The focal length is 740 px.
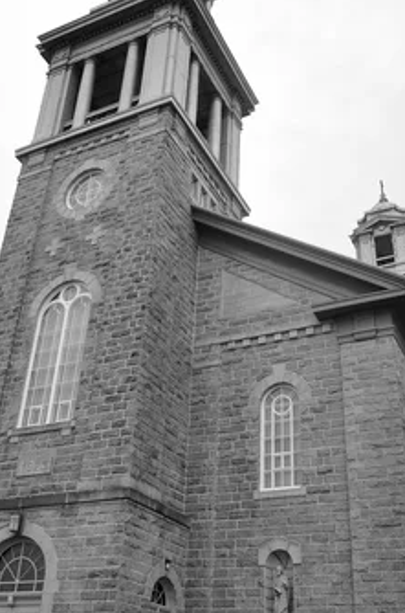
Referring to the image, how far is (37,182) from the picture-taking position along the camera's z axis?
20.7 m

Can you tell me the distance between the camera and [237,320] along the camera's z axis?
18.0 metres

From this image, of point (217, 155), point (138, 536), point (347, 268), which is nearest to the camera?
point (138, 536)

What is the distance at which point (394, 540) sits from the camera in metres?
13.7

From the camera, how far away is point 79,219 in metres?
19.1

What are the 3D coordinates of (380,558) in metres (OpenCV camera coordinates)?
(3.30, 4.68, 13.68)

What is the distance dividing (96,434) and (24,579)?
3.12m

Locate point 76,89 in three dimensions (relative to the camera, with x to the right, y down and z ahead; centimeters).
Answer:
(-397, -682, 2320)

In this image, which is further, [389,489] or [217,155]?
[217,155]

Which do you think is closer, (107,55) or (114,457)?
(114,457)

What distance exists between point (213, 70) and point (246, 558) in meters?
15.6

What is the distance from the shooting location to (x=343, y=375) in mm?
15794

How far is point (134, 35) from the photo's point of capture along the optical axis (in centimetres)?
2230

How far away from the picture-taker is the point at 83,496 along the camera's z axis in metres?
14.3

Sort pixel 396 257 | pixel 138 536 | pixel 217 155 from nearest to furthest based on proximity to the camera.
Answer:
pixel 138 536 → pixel 217 155 → pixel 396 257

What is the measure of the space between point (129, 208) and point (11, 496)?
7398 millimetres

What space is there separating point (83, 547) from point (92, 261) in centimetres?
708

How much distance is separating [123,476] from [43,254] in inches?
283

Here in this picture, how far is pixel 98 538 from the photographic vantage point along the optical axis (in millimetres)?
13781

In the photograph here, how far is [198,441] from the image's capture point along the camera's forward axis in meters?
16.8

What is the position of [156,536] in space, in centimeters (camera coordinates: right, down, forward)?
(-92, 462, 1481)

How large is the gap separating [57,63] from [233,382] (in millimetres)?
12448

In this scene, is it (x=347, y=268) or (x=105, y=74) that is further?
(x=105, y=74)
